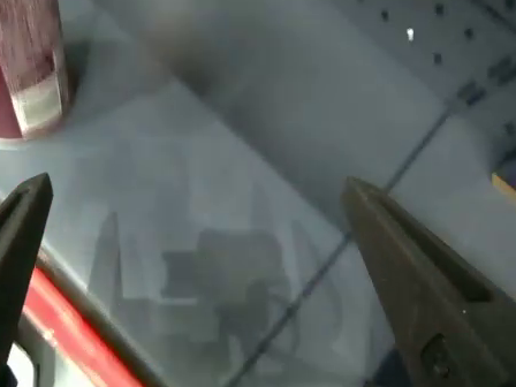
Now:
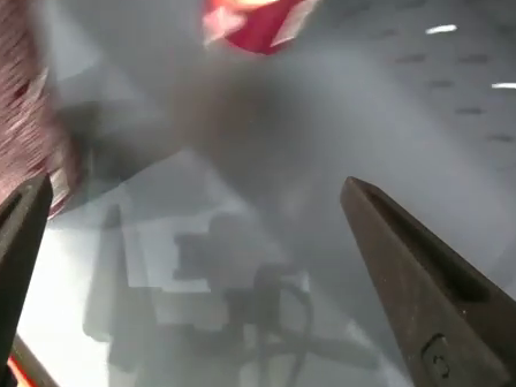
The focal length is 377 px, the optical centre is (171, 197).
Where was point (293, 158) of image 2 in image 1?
[248, 60]
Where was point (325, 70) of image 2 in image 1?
out of view
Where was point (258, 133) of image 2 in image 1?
[216, 37]
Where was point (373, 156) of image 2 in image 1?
[323, 62]
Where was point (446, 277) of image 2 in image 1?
on the gripper
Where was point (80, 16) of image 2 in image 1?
out of view
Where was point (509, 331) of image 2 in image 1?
on the gripper
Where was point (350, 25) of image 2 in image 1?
out of view
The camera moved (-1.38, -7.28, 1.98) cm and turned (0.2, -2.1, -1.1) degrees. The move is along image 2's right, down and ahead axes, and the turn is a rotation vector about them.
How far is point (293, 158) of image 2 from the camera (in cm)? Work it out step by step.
In image 1: (248, 60)
Lens distortion: small
With the camera's turn undone = (248, 60) rotated by (-0.2, 2.1, 1.1) degrees = (265, 62)
Shift in y = 62 - 158 = -96 px
Pixels from centre = 62 - 197 = -135 px
Depth = (focal length * move down - pixels from centre * move ahead) / shift = (377 * (-7.28) - (-135) * 1.98) / (-96) = (-2744.56 - (-267.3)) / (-96) = -2477.26 / (-96) = 25.8 cm
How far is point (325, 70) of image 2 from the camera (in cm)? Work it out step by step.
In image 1: out of view, so can't triangulate
Depth: about 28.1 cm
